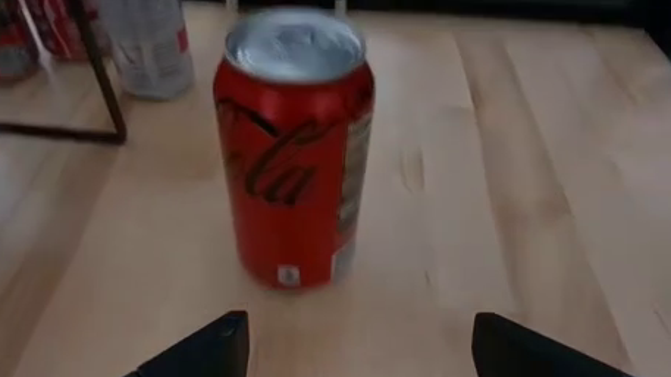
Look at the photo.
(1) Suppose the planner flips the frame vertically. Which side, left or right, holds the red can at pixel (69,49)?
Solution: Left
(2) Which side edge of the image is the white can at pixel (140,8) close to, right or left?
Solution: Left
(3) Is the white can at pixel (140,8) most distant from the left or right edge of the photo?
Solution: Right
